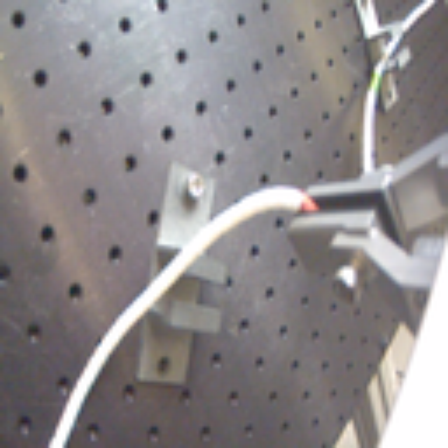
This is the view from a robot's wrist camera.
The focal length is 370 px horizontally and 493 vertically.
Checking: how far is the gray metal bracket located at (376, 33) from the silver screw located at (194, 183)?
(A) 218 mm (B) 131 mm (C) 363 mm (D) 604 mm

A

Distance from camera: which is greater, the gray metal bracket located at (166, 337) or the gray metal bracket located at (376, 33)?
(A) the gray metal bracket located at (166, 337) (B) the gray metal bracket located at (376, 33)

B

